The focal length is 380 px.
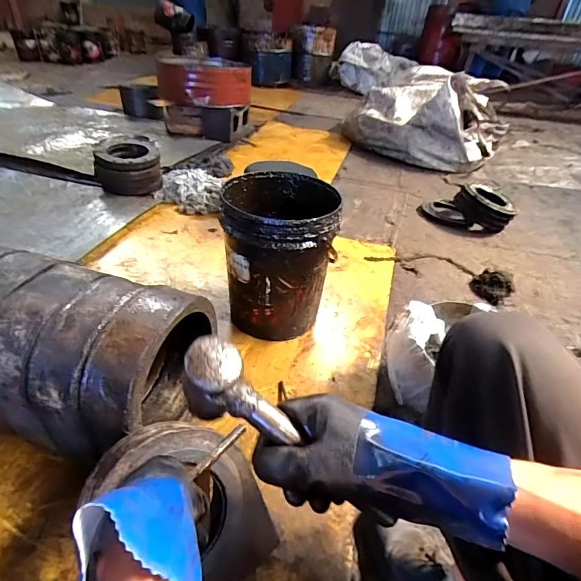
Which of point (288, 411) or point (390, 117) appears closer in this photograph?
point (288, 411)

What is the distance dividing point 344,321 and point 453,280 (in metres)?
0.501

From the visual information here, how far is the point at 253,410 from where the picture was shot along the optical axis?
1.082 ft

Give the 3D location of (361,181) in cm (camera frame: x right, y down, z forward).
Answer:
(38.3, -59.0, 204.6)

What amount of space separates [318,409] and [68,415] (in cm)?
50.3

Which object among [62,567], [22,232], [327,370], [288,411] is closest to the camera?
[288,411]

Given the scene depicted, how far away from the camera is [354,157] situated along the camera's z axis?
7.759ft

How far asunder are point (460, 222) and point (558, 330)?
0.703 meters

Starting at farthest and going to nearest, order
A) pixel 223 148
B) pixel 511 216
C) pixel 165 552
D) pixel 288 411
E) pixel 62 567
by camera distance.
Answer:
pixel 223 148 → pixel 511 216 → pixel 62 567 → pixel 288 411 → pixel 165 552

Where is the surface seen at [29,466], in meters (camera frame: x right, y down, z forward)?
(-0.501, 0.338, 0.728)

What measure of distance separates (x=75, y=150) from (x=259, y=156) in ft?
3.317

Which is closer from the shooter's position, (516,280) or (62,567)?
(62,567)

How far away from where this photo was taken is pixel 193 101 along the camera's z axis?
7.283ft

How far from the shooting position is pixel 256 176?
1033 mm

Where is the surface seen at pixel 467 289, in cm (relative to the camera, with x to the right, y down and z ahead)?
(61.8, -0.4, 132.0)

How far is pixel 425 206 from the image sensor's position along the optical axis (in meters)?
1.842

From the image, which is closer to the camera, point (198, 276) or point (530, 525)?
point (530, 525)

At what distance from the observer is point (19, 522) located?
0.651 metres

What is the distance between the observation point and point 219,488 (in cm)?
55.6

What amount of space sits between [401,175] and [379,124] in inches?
19.12

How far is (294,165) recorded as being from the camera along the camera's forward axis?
5.146 ft

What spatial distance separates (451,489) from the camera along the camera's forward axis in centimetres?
25.5

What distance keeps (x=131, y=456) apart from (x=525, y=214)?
2.037 m
